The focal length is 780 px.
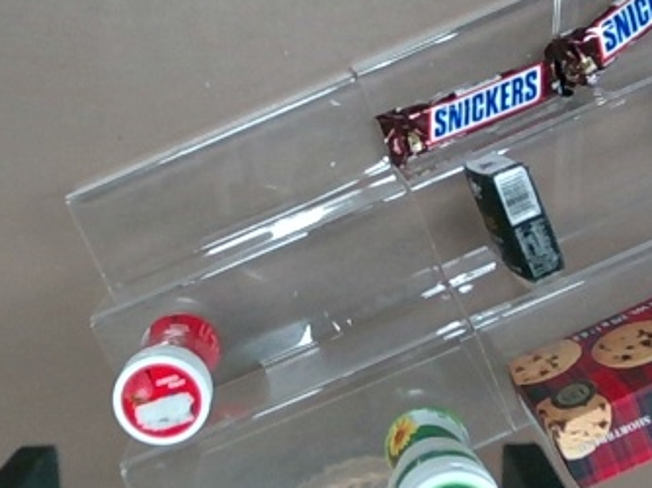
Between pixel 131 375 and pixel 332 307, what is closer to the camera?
pixel 131 375

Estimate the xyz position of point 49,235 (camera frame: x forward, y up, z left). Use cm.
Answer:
(57.8, 0.7, 20.4)

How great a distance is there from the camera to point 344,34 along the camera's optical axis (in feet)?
1.831

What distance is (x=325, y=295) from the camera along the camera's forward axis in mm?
598

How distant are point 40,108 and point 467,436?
379 millimetres

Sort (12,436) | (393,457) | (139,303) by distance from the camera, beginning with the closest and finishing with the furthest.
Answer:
(393,457) < (139,303) < (12,436)

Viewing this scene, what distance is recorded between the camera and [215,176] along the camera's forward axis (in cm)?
57.2

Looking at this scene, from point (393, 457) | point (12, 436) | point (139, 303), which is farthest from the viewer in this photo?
point (12, 436)

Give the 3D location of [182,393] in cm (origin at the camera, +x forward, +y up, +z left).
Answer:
(39.9, -7.5, 7.2)

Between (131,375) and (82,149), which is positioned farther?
(82,149)

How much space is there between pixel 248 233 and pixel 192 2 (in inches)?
6.82

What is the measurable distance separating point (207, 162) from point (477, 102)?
0.201m

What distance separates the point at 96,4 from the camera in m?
0.547

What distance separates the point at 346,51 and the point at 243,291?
7.75 inches

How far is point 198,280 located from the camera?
0.582m

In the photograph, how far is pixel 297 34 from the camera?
0.556 meters

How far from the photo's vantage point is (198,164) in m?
0.569

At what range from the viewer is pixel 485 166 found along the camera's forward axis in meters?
0.485

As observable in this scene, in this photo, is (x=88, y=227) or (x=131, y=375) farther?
(x=88, y=227)

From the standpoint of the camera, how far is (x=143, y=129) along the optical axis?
0.565 m

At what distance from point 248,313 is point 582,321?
25.0 cm

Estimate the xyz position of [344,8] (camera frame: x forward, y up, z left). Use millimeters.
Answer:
(554, 172, -14)

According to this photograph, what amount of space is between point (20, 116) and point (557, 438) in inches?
16.55
